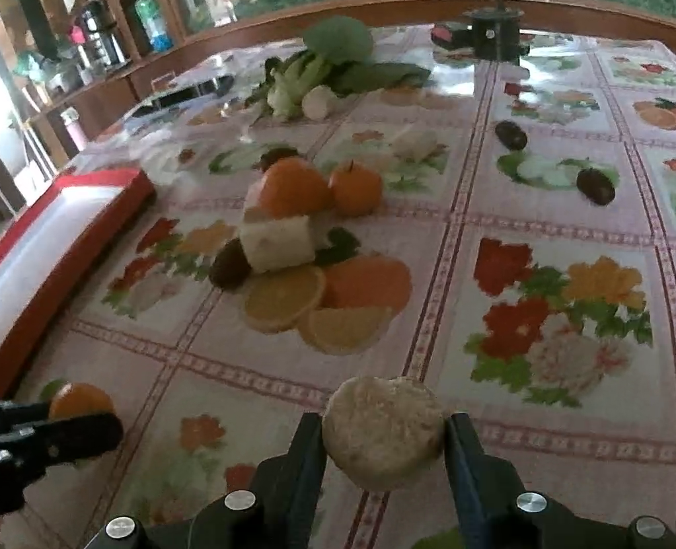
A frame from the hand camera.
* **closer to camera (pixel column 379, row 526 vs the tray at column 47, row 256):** Pixel column 379, row 526.
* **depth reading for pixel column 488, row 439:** 137 millimeters.
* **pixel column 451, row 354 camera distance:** 166 millimeters.
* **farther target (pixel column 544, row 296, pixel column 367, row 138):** Pixel column 367, row 138.
